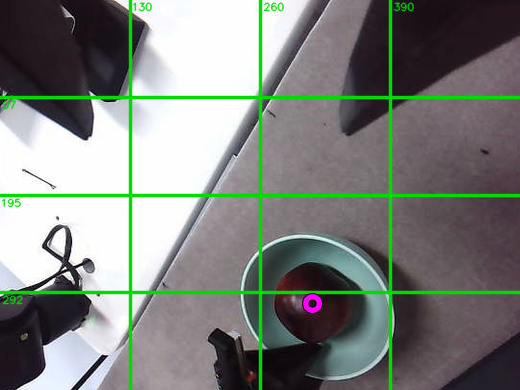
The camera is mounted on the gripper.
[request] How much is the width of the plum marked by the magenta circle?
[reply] 6.1 centimetres
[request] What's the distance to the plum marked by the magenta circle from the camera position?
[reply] 33.4 centimetres
